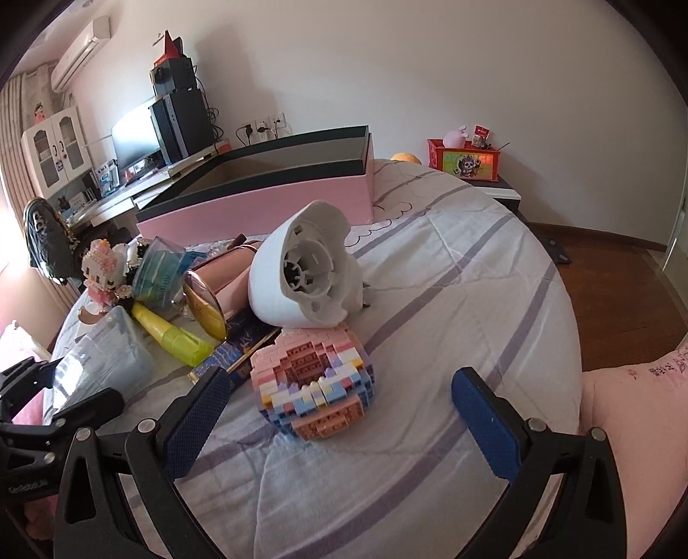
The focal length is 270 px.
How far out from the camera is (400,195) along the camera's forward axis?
0.863 ft

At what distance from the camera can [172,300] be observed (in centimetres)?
17.7

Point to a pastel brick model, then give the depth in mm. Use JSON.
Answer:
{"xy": [318, 387], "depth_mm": 97}

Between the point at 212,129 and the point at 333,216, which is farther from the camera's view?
the point at 212,129

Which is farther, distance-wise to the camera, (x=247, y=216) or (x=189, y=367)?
(x=247, y=216)

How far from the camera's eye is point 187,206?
0.769 ft

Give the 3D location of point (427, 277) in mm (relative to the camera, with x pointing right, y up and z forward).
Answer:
(56, 11, 163)

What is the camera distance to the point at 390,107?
106.4cm

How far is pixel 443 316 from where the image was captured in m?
0.138

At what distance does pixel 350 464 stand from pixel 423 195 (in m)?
0.253

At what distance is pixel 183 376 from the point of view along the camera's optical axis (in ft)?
0.443

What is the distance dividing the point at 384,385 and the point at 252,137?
152.5 cm

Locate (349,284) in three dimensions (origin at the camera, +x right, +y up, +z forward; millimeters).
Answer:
(5, 5, 130)

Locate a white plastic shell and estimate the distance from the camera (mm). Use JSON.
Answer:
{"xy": [305, 270], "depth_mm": 119}

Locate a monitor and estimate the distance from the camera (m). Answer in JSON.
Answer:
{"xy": [137, 142], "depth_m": 1.091}

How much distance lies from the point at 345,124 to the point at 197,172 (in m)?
1.078

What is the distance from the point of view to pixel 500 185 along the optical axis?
3.298 ft

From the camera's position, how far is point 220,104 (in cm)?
109.5

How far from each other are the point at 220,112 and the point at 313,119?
1.816 ft

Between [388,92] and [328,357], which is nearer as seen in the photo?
[328,357]
